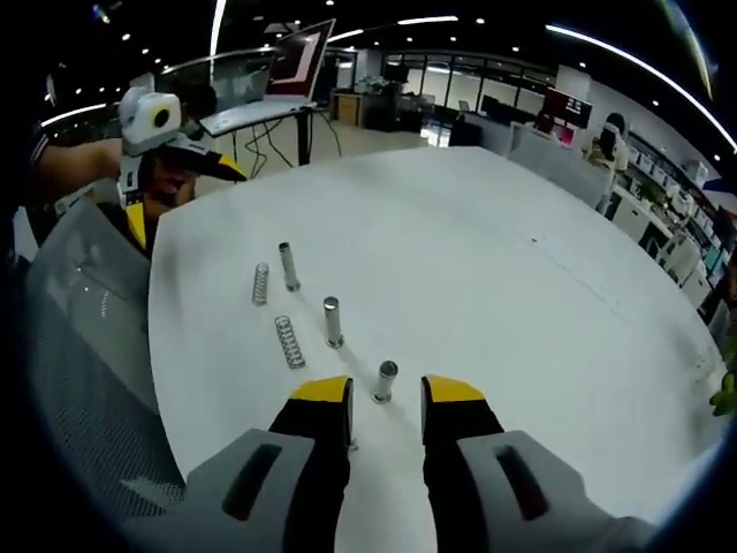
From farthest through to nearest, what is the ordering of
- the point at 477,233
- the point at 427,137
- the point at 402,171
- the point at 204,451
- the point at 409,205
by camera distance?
1. the point at 427,137
2. the point at 402,171
3. the point at 409,205
4. the point at 477,233
5. the point at 204,451

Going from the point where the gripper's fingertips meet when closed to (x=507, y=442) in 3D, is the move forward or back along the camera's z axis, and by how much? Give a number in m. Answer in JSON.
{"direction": "back", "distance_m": 0.076}

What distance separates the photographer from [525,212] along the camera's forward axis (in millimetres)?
472

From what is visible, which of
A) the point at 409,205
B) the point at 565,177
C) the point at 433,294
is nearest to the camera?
the point at 433,294

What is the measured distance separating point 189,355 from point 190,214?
32.6cm

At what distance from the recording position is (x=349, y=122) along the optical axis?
13.290 ft

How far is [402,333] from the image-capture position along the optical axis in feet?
0.755

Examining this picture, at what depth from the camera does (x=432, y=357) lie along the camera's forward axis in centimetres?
21.3

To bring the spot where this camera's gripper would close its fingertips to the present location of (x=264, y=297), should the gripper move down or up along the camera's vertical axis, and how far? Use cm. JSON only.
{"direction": "up", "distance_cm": 3.8}

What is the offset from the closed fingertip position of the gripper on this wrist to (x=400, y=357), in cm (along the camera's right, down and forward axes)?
(1.7, 1.2, 8.5)

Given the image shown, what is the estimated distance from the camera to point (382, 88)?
3.638m

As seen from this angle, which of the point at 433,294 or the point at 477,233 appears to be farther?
the point at 477,233

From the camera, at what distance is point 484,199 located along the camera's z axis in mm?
484

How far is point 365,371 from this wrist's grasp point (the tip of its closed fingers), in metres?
0.077

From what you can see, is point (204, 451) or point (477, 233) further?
point (477, 233)

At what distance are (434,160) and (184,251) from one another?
665mm

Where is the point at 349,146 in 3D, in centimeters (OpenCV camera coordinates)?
(-38.0, -180.3, 309.3)

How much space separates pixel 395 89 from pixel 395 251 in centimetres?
483.8

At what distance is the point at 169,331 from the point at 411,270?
0.986 feet

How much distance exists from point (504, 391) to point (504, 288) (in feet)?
0.467

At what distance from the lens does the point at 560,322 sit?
24.9 centimetres

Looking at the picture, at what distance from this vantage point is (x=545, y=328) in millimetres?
241

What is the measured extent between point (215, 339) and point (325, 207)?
0.273 meters

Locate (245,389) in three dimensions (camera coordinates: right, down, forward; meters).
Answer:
(-0.112, 0.098, 0.171)

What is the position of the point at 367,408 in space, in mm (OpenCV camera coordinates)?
(-7, 106, 175)

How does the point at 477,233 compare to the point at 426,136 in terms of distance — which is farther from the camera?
the point at 426,136

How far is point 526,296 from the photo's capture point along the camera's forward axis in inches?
10.98
